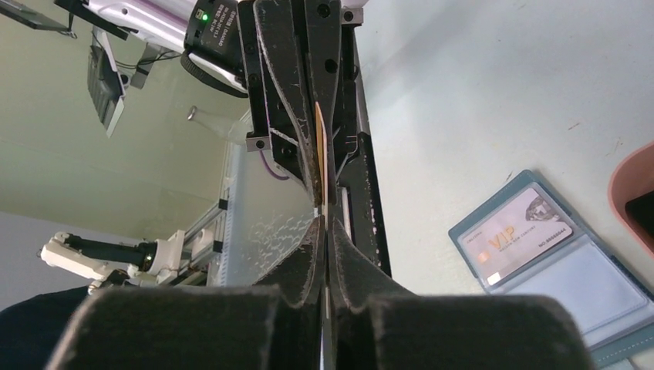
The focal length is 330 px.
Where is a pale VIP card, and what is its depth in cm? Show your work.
Location: (525, 229)
Edges: (473, 262), (553, 208)
Apparent size = √((553 − 473)² + (262 − 208)²) = 97 px
Real size ≈ 8.7 cm
Distance = focal length × real size / apparent size = 330 × 8.7 / 97 = 29.6 cm
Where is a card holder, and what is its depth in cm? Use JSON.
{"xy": [575, 273], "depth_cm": 26.4}
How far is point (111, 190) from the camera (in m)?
1.638
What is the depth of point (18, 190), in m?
1.540
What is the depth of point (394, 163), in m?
0.471
